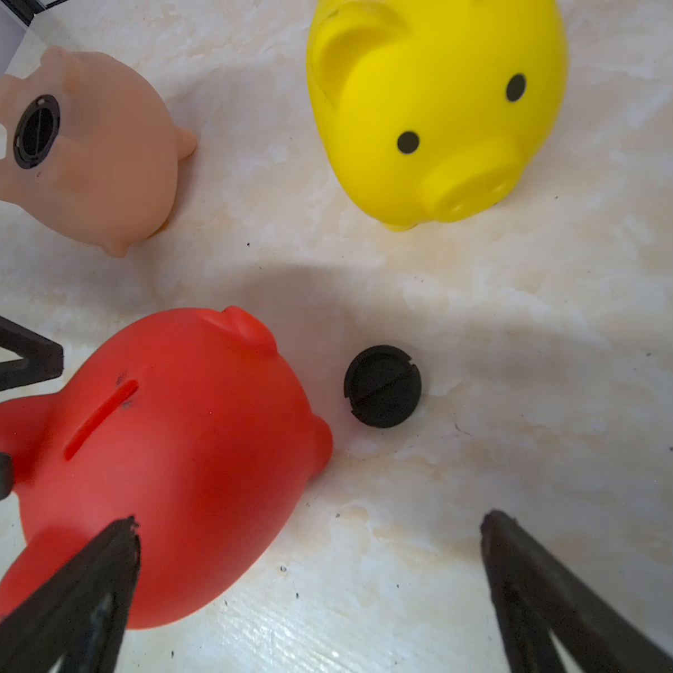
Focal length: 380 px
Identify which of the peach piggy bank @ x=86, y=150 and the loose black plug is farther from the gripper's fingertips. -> the peach piggy bank
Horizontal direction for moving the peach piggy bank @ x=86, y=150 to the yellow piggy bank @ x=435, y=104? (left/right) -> right
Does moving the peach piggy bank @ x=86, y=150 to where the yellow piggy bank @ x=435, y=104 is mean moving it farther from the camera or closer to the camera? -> closer
